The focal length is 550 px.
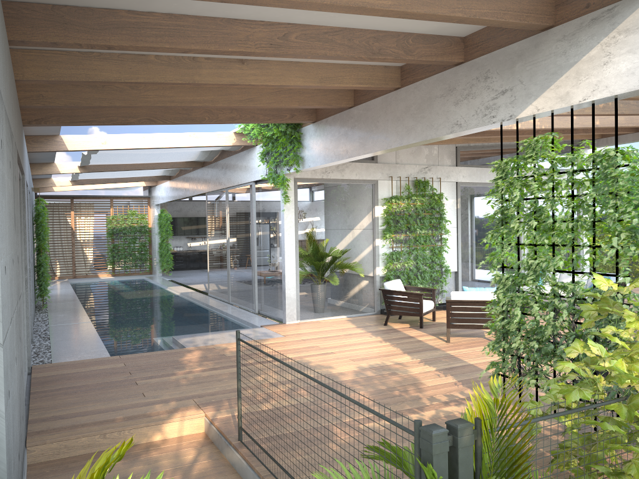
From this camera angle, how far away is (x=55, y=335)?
9415 mm

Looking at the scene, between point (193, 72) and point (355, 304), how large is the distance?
627 cm

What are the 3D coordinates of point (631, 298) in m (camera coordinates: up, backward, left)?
(-0.45, -4.19, -2.36)

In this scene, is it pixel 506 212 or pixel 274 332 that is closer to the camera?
pixel 506 212

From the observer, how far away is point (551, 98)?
4.72 metres

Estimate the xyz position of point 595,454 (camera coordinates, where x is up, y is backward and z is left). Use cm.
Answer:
(-111, -284, -141)

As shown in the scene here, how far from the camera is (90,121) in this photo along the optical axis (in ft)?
23.9

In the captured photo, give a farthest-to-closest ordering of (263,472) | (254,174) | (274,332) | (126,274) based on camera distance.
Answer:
(126,274), (254,174), (274,332), (263,472)

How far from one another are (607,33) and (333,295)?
23.3ft

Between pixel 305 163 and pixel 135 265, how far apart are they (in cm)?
1449

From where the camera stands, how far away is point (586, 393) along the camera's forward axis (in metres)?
2.45

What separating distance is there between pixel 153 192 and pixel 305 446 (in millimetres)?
18497

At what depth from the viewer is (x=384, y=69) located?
659 centimetres

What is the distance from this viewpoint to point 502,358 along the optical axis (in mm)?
5385

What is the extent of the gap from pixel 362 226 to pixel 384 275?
1.09 meters

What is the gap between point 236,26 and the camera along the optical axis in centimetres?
460

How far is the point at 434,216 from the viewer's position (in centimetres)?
1136

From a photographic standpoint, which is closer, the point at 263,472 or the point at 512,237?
the point at 263,472

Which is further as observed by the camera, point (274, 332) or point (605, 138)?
point (605, 138)

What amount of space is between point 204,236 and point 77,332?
49.9 ft

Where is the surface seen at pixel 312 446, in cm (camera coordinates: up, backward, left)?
(-165, -441, 5)

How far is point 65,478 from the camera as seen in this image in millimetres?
4319

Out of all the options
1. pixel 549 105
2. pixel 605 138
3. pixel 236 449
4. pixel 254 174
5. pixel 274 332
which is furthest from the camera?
pixel 605 138
